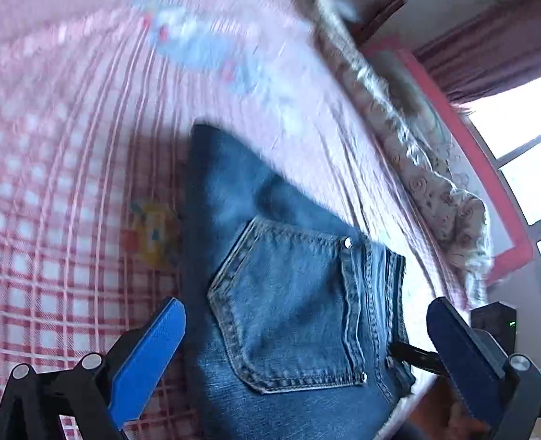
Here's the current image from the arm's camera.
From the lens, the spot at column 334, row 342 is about 7.5 inches away.
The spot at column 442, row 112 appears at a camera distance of 62.7 inches.
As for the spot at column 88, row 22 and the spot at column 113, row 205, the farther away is the spot at column 88, row 22.
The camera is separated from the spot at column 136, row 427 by 4.2 inches.
